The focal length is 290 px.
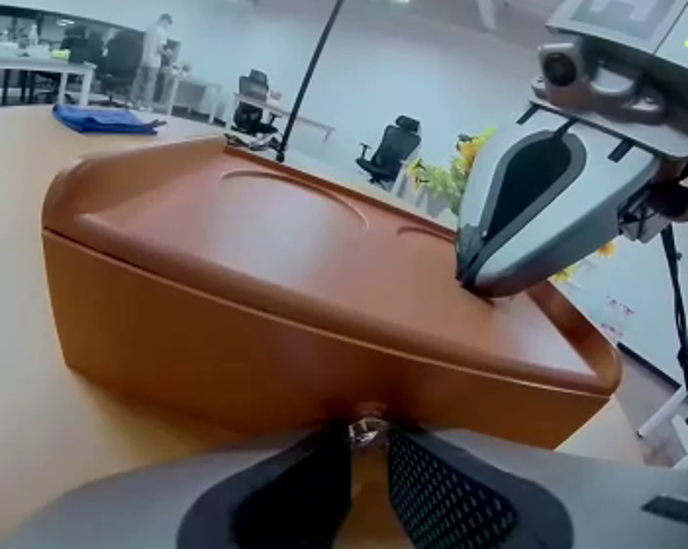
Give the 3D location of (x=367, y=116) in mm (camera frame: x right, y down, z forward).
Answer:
(270, -2007, 3458)

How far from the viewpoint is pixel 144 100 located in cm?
374.7

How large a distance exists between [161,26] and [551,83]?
5.503 metres

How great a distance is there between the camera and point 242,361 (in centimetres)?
10.1

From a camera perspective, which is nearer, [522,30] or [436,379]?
[436,379]

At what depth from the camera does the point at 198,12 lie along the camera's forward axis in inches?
147.48

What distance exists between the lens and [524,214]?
0.114 metres

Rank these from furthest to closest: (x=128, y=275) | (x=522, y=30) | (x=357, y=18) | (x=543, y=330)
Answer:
1. (x=357, y=18)
2. (x=522, y=30)
3. (x=543, y=330)
4. (x=128, y=275)

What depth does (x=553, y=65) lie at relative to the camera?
0.098m

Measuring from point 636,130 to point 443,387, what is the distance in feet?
0.430

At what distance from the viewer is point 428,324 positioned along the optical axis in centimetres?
9.4

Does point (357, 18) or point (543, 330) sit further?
point (357, 18)

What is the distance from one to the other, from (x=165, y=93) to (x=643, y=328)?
7.416 metres

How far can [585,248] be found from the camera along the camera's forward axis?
102mm

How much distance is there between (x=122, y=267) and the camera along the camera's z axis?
3.47 inches

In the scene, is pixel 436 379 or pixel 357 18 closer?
pixel 436 379

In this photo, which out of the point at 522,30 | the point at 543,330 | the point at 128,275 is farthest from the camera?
the point at 522,30

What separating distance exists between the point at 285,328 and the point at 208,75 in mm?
5976

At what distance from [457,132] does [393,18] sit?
175.7 centimetres

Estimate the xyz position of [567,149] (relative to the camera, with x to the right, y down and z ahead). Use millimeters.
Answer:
(102, -58, 107)

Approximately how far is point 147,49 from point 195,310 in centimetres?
540.9

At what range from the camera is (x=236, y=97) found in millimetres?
3100

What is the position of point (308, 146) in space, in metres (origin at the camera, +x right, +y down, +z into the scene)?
(-0.511, -1.774, 3.894)
